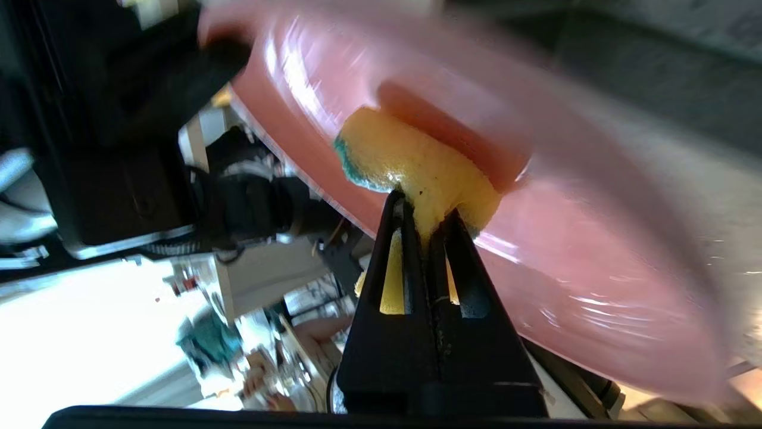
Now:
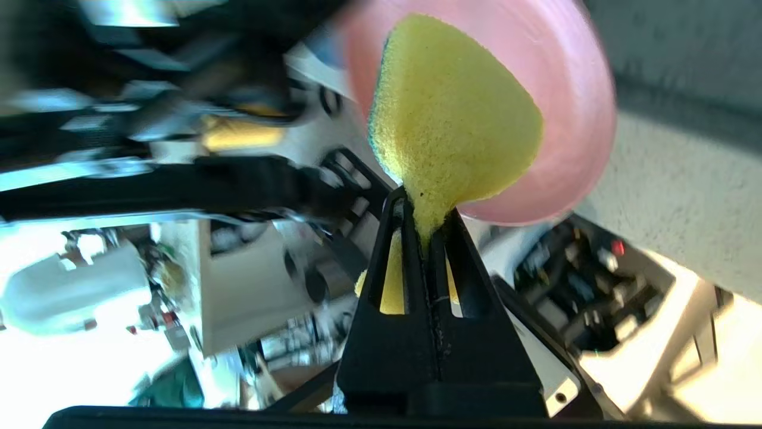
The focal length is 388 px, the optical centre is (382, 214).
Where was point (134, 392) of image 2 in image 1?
[179, 333]
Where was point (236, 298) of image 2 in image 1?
[254, 265]
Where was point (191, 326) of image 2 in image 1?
[213, 293]
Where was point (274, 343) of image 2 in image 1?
[300, 296]
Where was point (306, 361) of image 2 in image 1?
[333, 310]
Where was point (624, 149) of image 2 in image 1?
[740, 219]
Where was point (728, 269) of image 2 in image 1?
out of view
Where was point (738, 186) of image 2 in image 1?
out of view
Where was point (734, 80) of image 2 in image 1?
out of view
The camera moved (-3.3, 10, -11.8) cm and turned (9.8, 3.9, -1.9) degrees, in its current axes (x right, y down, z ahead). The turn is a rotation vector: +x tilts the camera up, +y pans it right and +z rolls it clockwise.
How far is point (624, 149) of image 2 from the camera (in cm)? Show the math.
Same point in image 1: (740, 219)
Lens distortion: small
With the camera's turn undone = (740, 219) rotated by (-9.8, -3.9, 1.9) degrees = (699, 295)
Parallax in y = 295 − 149 = 146 px
Pixels from centre = 295 − 214 = 81 px
Depth = (focal length × move down − pixels from centre × move ahead) ÷ parallax = (388 × 10 − 81 × (-11.8)) ÷ 146 = (3880 − (-955.8)) ÷ 146 = 4835.8 ÷ 146 = 33.1 cm
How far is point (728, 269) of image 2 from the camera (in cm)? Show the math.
Same point in image 1: out of view, so can't triangulate
Depth ≈ 29.8 cm
